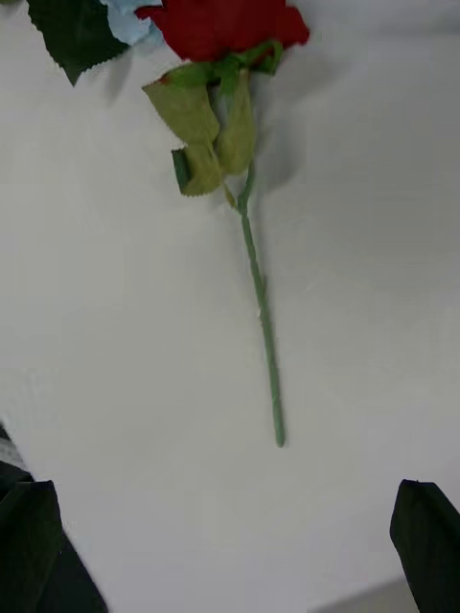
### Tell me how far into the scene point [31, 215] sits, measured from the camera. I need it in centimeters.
About 33.2cm.

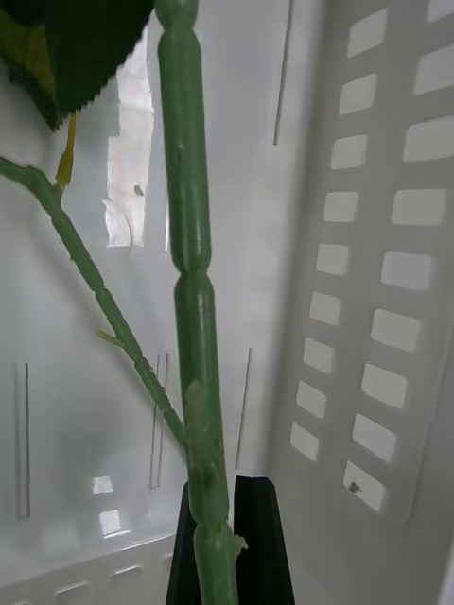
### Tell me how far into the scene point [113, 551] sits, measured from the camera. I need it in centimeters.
About 18.4cm.

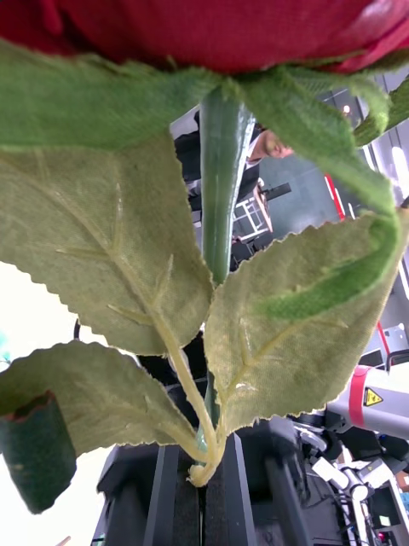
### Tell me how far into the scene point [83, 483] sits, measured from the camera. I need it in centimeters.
About 48.7cm.

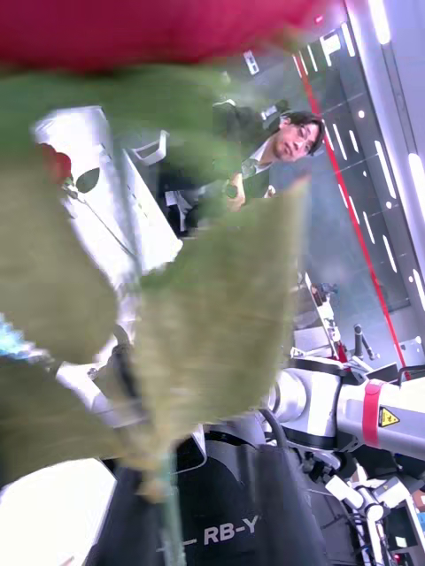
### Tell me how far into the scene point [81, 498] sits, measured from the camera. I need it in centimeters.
About 48.0cm.

